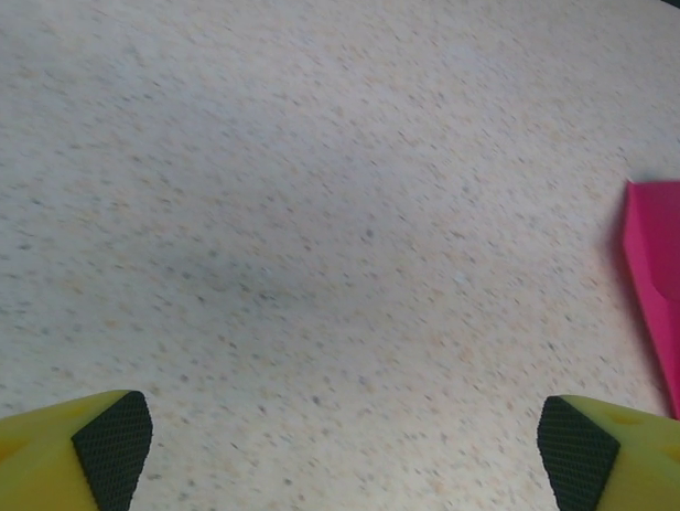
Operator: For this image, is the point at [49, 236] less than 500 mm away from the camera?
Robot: yes
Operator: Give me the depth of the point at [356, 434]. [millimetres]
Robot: 221 mm
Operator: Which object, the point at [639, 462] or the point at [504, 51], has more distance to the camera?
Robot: the point at [504, 51]
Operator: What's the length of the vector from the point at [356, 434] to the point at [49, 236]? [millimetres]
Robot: 189 mm
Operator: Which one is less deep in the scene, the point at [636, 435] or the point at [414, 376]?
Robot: the point at [636, 435]
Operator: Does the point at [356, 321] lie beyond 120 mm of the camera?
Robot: yes
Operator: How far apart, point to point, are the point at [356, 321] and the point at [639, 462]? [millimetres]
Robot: 185 mm
